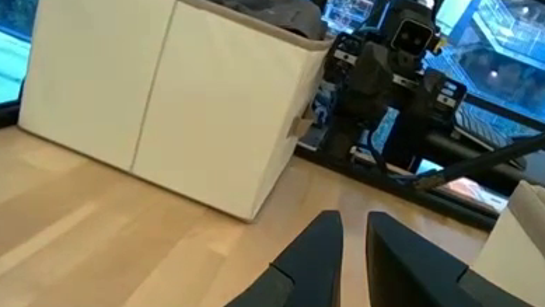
How far away from the viewer does the spot at pixel column 94, row 226 sit in m? Number only.
0.410
From the camera's point of view, is the spot at pixel column 287, row 139 or the spot at pixel column 500, row 304 farther away?
spot at pixel column 287, row 139
How far is the spot at pixel column 471, row 283 away from the spot at pixel column 457, row 149 in m? Number only.
1.053
Estimate how far from the lens the spot at pixel column 154, row 41 is. I need it in m. Number only.
0.462
The spot at pixel column 471, row 283 and the spot at pixel column 457, row 149: which is further from the camera?
spot at pixel column 457, row 149
distance from the spot at pixel column 500, row 304 to the spot at pixel column 70, row 239 in m? Number only.
0.381
